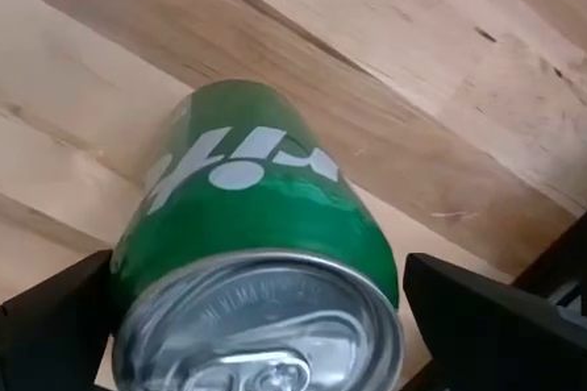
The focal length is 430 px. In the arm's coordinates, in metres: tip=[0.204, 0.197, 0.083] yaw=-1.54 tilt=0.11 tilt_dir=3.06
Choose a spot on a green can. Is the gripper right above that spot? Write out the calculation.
Green can: at (255, 286)
Going straight down, the gripper lands at: (273, 266)
Offset right in the picture: about -0.005 m
Offset up in the picture: about 0.017 m (measured parallel to the ground, though from here the point appears below the landing spot)
Picture right, in the arm's axes = (cos(yaw), sin(yaw)) = (cos(-1.54), sin(-1.54)) = (0.031, -1.000)
Picture up, in the arm's axes = (-sin(yaw), cos(yaw)) = (1.000, 0.031)
Move = offset right * picture right + offset up * picture up = -0.005 * (0.031, -1.000) + 0.017 * (1.000, 0.031) = (0.017, 0.006) m
New position = tip + move = (0.204, 0.197) + (0.017, 0.006) = (0.221, 0.203) m
Length of the move = sqrt(0.017^2 + 0.006^2) = 0.018 m
Lined up (within 0.02 m)? 0.018 < 0.02, so yes
